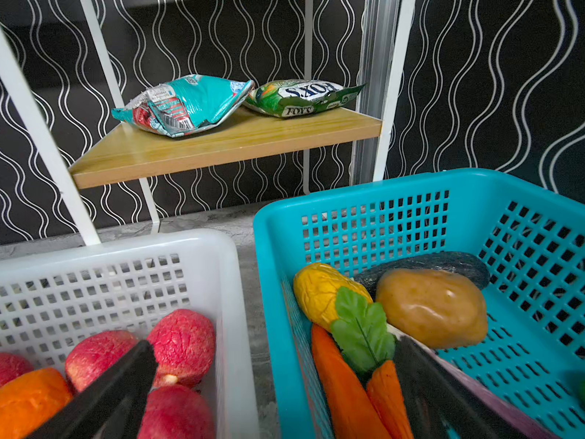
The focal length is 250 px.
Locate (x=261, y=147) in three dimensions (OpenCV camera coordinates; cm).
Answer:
(-2.9, -6.0, 21.9)

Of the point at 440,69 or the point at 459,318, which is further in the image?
the point at 440,69

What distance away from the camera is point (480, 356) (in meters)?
0.218

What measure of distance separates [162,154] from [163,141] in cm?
3.8

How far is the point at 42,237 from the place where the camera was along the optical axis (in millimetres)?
428

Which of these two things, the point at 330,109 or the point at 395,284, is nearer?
the point at 395,284

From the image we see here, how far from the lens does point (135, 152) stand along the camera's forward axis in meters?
0.214

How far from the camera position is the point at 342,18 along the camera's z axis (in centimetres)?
39.6

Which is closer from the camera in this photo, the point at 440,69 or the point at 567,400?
the point at 567,400

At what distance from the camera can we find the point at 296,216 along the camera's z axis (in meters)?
0.242

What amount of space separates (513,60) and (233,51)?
1.151ft

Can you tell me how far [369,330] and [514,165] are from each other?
0.213m

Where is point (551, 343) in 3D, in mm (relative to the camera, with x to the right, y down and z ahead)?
(211, 95, 218)

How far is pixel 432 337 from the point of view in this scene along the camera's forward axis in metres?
0.203

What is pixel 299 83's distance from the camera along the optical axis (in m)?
0.302

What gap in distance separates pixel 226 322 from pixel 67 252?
164 millimetres

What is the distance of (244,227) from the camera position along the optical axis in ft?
1.320

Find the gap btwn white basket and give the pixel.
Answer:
(89, 251)
